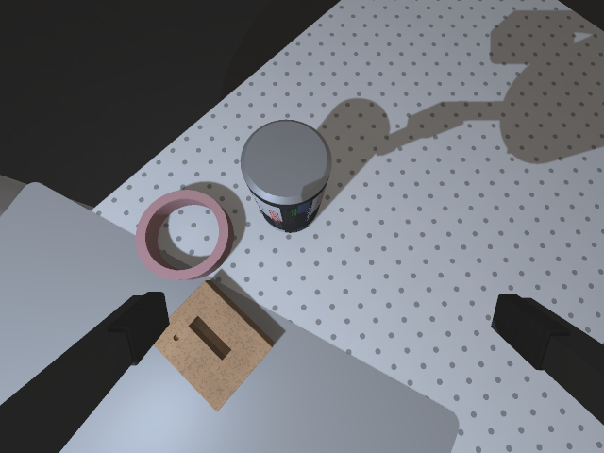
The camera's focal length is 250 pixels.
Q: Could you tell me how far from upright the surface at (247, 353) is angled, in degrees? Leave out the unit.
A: 90
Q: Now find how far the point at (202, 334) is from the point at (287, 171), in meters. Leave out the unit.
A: 0.19
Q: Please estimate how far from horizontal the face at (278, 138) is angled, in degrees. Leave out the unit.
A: 0
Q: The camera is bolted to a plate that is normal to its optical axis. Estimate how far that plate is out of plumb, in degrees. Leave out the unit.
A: 78
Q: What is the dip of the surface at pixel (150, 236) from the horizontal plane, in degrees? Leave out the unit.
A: 89
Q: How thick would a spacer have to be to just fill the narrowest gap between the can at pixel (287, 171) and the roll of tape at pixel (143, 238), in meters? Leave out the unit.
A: 0.04
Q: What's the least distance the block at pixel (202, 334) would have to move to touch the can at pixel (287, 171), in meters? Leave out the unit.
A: 0.09
